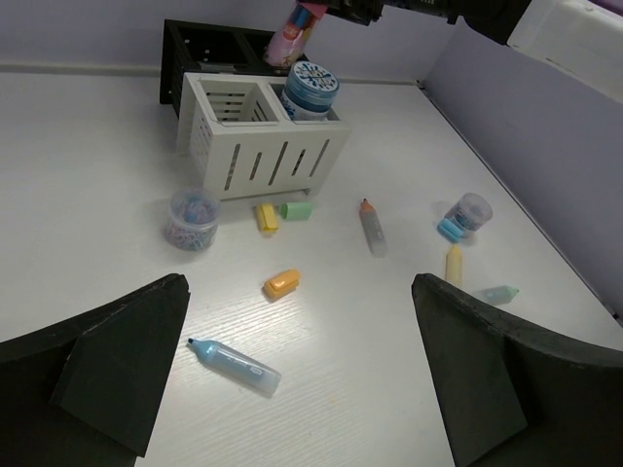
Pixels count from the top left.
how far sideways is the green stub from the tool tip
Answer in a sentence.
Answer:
In the left-right direction, the green stub is displaced from the claw by 22 mm left.
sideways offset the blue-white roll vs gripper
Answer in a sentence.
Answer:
I need to move sideways to line up with the blue-white roll, and the move is 6 mm right.
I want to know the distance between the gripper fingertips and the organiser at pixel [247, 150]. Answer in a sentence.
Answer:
Right now, the organiser at pixel [247, 150] is 319 mm from the gripper tips.
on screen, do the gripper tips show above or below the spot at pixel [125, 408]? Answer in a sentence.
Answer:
In the photo, the gripper tips are above the spot at pixel [125, 408].
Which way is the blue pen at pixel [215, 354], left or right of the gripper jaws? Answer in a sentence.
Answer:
The side of the gripper that the blue pen at pixel [215, 354] is on is the left.
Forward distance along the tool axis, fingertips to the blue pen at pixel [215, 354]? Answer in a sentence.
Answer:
The forward offset of the blue pen at pixel [215, 354] from the gripper's fingertips along the approach axis is 70 mm.
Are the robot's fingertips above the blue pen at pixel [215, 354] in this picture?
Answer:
Yes.
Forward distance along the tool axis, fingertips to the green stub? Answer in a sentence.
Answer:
Measured along the approach axis, the fingertips are short of the green stub by 281 mm.
